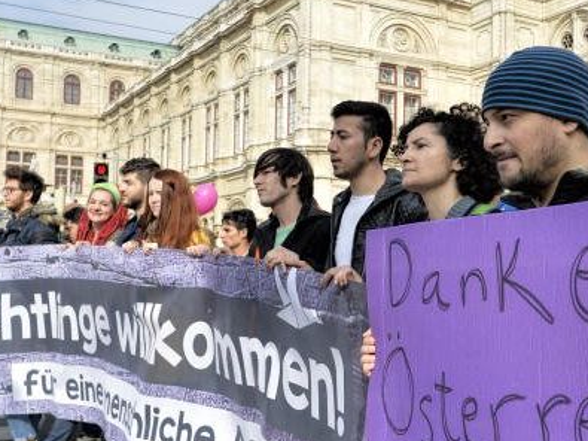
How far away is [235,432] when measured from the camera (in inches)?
143

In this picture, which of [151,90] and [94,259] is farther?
[151,90]

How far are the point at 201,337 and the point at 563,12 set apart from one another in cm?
2808

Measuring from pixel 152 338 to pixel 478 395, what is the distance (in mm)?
2567

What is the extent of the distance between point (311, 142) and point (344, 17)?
5.13 metres

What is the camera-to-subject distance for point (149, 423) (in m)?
4.06

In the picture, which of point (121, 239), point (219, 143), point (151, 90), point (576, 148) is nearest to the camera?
point (576, 148)

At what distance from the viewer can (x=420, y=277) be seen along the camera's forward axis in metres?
2.20

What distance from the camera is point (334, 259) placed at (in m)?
3.78

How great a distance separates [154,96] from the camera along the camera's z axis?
161 ft

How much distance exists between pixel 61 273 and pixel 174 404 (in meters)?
1.61

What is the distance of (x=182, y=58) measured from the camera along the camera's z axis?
4253cm

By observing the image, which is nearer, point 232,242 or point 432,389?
point 432,389

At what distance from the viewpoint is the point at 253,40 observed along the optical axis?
33.0m

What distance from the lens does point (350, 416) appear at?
2.66 meters

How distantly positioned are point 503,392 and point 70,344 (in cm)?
371

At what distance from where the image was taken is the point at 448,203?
10.3 feet

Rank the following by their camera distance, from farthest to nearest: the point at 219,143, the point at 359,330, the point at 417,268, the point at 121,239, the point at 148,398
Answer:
1. the point at 219,143
2. the point at 121,239
3. the point at 148,398
4. the point at 359,330
5. the point at 417,268

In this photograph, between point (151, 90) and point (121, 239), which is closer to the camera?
point (121, 239)

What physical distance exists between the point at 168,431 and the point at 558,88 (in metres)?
2.83

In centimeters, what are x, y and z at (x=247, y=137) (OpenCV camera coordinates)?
(-200, -364, 3389)

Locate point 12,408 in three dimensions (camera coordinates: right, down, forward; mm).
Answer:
(-1856, 1249, 5324)

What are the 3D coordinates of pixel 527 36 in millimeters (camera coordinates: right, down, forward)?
(9198, -7251, 29211)
